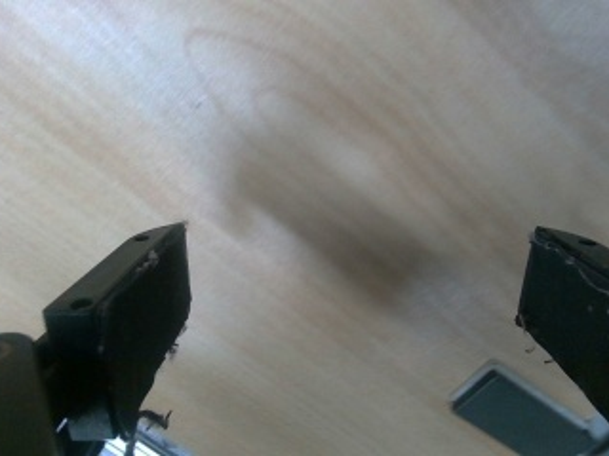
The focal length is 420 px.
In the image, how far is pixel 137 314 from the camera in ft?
0.24

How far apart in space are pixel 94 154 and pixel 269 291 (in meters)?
0.07

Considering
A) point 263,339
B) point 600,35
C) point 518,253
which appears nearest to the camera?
point 600,35

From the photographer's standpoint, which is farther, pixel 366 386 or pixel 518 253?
pixel 366 386

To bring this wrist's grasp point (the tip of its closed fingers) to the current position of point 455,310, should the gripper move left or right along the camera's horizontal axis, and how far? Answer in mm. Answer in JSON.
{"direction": "right", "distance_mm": 35}

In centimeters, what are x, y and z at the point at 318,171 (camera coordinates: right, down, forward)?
(0.4, -1.6, 11.4)

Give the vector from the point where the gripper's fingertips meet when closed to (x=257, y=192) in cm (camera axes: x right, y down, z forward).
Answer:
(-2.5, -1.6, 0.7)

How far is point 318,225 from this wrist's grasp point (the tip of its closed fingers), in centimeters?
1.3

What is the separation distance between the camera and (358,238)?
12.0 centimetres

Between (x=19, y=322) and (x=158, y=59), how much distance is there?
0.345 feet

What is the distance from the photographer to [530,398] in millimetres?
132

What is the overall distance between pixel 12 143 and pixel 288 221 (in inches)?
3.30

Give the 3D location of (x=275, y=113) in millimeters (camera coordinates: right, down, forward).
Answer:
(-8, -31, 110)

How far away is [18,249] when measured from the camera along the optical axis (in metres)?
0.14

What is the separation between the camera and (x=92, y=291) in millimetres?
66

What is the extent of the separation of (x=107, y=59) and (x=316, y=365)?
0.11 metres

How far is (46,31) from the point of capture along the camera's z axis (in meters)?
0.11

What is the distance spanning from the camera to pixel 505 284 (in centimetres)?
12.0

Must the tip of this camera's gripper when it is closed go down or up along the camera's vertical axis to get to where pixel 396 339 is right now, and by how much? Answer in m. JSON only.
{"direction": "down", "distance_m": 0.029}

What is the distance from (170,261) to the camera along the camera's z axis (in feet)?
0.29

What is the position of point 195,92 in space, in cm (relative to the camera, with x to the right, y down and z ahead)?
(-2.9, -3.6, 11.0)

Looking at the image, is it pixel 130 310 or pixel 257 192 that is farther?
pixel 257 192

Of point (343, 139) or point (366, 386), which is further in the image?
point (366, 386)

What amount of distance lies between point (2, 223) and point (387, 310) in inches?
4.89

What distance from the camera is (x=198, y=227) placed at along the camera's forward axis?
12.5cm

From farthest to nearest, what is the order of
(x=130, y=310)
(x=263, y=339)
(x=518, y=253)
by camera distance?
(x=263, y=339), (x=518, y=253), (x=130, y=310)

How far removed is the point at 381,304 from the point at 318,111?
6.1 centimetres
